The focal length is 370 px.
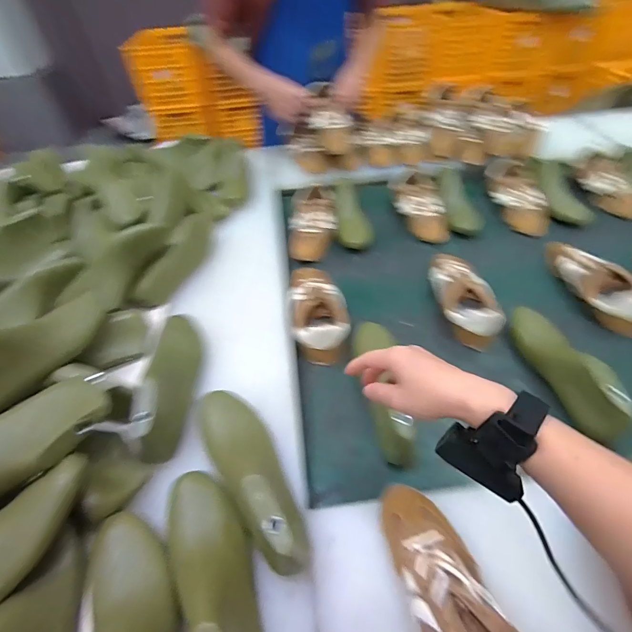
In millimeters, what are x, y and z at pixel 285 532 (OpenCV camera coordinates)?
(-31, 219, 377)

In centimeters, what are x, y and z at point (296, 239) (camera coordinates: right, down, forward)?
(-4.4, -17.5, 84.8)

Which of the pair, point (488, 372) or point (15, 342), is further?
point (488, 372)

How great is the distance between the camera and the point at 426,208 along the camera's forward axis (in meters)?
0.91

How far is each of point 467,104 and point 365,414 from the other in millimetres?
960

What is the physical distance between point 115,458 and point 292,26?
118.2cm

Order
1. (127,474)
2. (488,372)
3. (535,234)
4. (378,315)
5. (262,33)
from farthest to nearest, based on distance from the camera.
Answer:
1. (262,33)
2. (535,234)
3. (378,315)
4. (488,372)
5. (127,474)

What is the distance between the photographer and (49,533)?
386 mm

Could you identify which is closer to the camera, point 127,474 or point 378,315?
point 127,474

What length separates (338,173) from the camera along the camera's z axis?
1021mm

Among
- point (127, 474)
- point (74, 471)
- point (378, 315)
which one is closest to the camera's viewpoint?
point (74, 471)

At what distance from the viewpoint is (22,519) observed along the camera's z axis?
0.39 metres

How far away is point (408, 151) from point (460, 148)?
0.501ft

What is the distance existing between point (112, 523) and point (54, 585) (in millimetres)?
71

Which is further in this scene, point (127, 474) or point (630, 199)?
point (630, 199)

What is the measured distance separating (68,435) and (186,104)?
8.687ft

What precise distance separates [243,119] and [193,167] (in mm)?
1553

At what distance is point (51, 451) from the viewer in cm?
41.2

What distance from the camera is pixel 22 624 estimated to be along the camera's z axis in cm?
34.5

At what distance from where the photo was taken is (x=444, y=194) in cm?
95.2

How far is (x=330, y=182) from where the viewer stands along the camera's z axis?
1.00 meters

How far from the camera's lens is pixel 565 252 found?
0.76 meters

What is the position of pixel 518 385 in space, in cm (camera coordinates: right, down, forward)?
(33.4, 11.5, 61.5)
